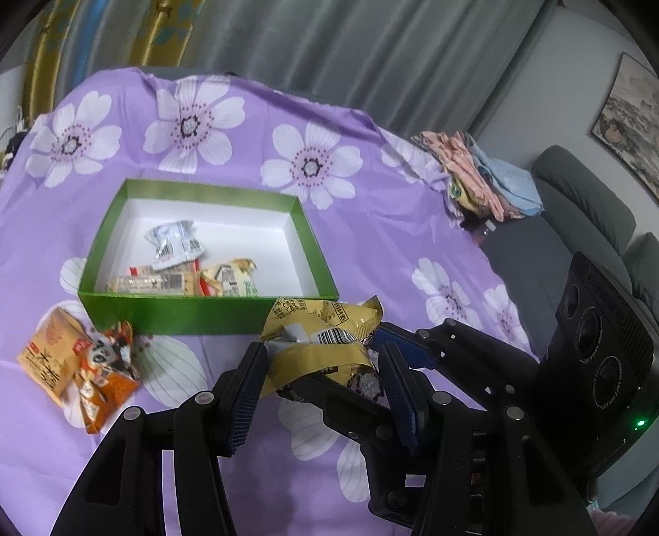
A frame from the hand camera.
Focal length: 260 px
Estimate the distance that separates pixel (x=118, y=322) and pixel (x=166, y=317). [metres] Digits only.
Answer: 0.050
What is the true 3D distance from pixel (x=481, y=378) to pixel (x=237, y=383), in metres? Digits only.
Answer: 0.119
Say whether pixel (x=166, y=317) is located less than 0.3 meters from the camera that shot this.
Answer: yep
How far off is pixel (x=157, y=223) from whoever took this picture, in metres? Digits only.
Answer: 0.324
Pixel (x=106, y=199) vs pixel (x=439, y=253), which is nearer the lens?
Answer: pixel (x=106, y=199)
